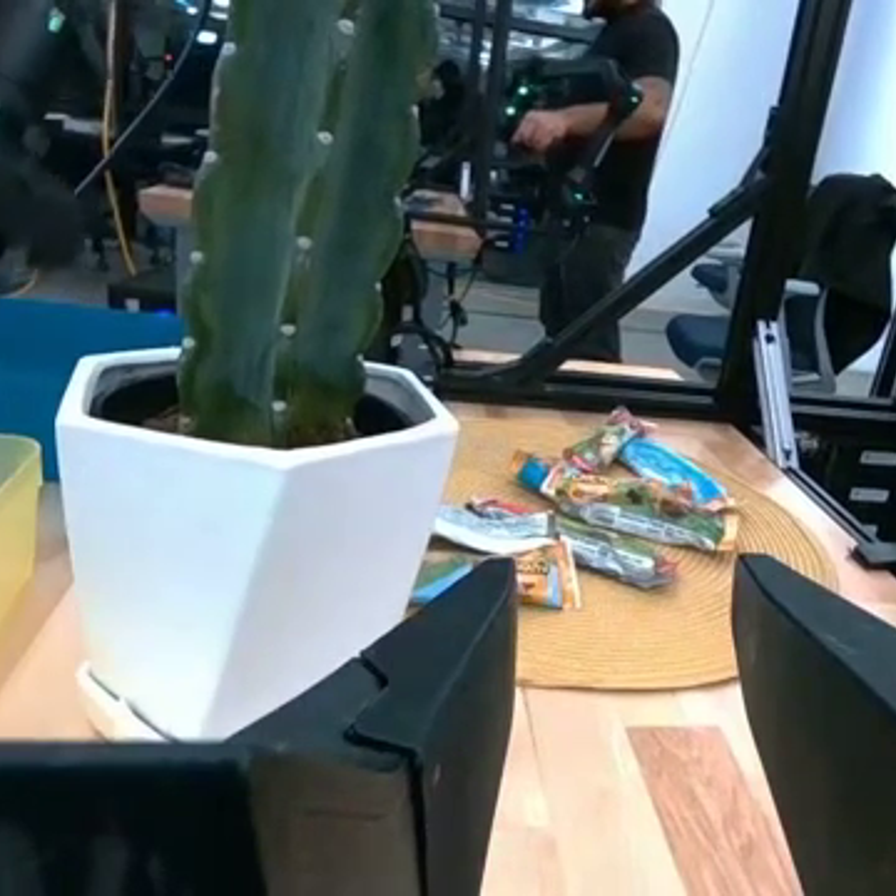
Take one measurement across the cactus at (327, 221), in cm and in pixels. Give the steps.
Physical size ~ 6.8 cm
Edges: (195, 199), (401, 234)
Apparent size = sqrt((401 - 195)**2 + (234 - 199)**2) = 209 px
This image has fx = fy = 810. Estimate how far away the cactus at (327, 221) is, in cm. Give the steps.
Depth = focal length * physical size / apparent size = 810 * 6.8 / 209 = 26.4 cm
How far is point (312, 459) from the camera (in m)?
0.257
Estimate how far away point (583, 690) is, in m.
0.399
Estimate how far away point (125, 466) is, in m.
0.255
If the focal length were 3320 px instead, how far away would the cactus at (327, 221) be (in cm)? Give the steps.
Depth = focal length * physical size / apparent size = 3320 * 6.8 / 209 = 108.0 cm
